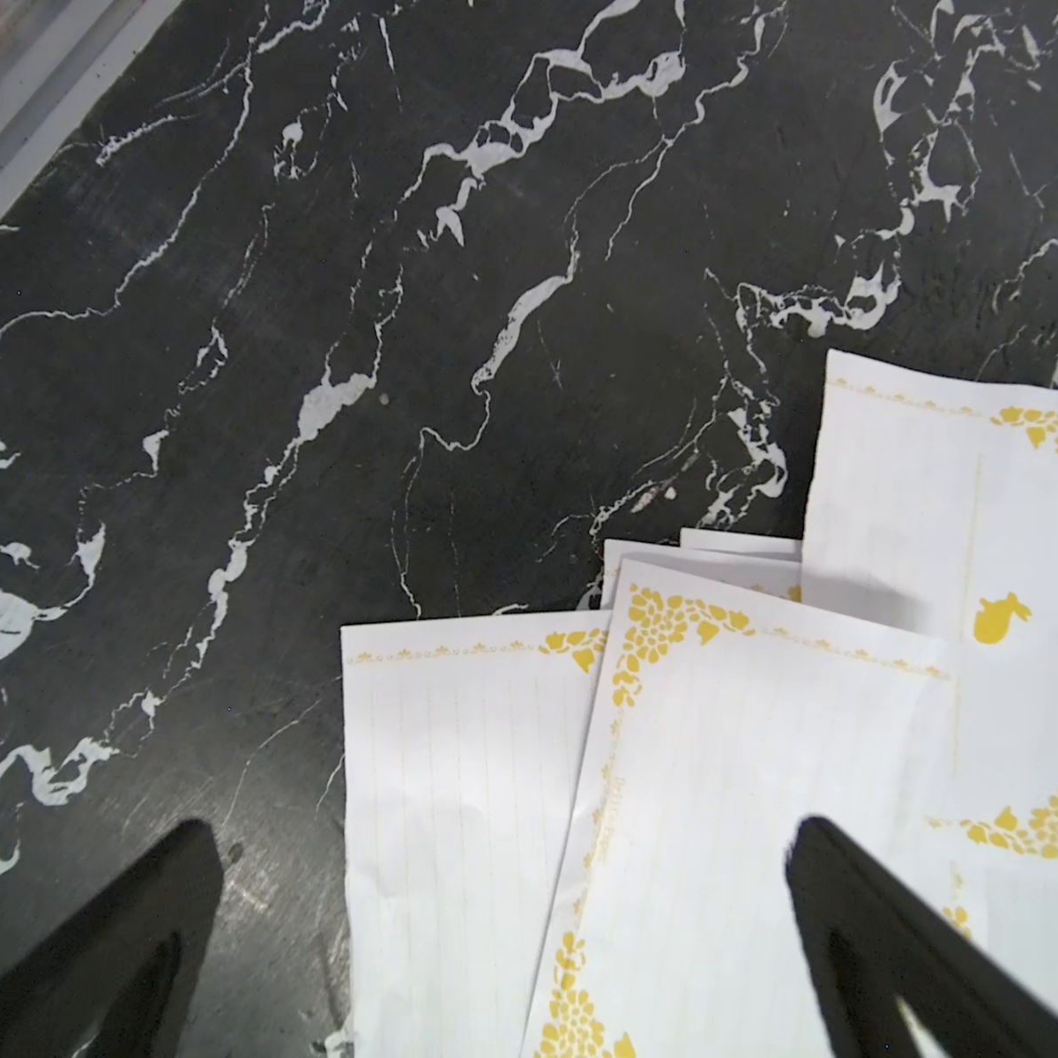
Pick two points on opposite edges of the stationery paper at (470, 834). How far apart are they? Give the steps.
Real size ≈ 6.5 cm
Opposite edges: (346, 836), (565, 833)
Size in the image = √((565 - 346)² + (836 - 833)²) = 219 px
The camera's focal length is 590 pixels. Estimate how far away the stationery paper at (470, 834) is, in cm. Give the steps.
Depth = focal length × real size / size in the image = 590 × 6.5 / 219 = 17.5 cm
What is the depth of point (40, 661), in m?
0.17
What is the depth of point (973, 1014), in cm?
6.1
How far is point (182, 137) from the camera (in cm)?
18.7
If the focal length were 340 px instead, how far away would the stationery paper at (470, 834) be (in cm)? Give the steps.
Depth = focal length × real size / size in the image = 340 × 6.5 / 219 = 10.1 cm
